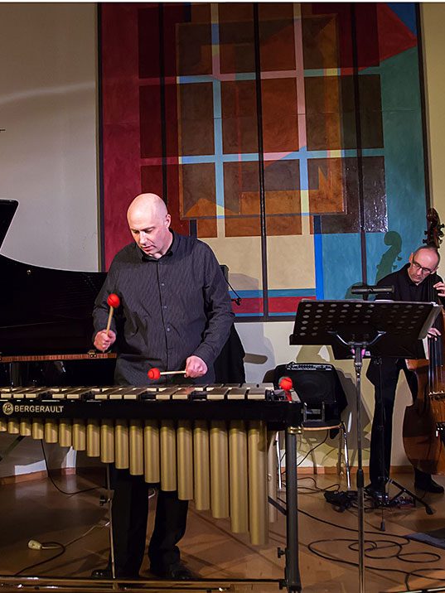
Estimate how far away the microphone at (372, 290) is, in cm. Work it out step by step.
Edges: (349, 289), (395, 292)
Real size across the line of sight ~ 24.6 cm
Size in pixels = sqrt((395 - 349)**2 + (292 - 289)**2) = 46 px
Focal length ~ 750 px
Distance from the camera = focal length * real size / size in pixels = 750 * 24.6 / 46 = 401.1 cm
